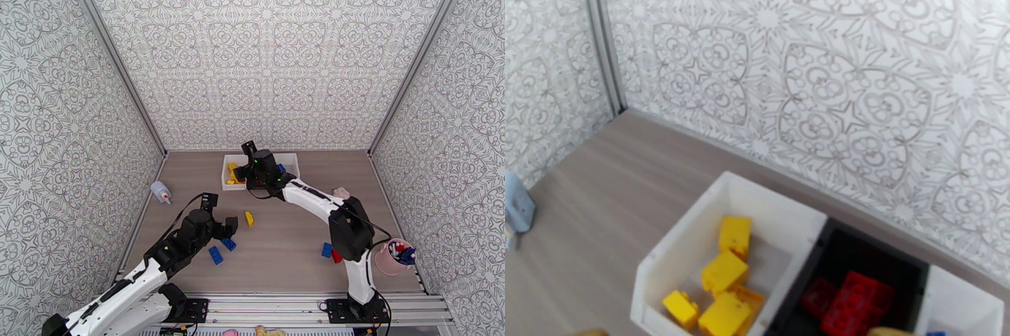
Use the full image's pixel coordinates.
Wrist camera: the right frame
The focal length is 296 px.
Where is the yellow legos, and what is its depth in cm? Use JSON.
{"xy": [724, 288], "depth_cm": 28.2}
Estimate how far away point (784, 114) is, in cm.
39.7
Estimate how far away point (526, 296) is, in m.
0.292
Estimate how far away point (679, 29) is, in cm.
38.5
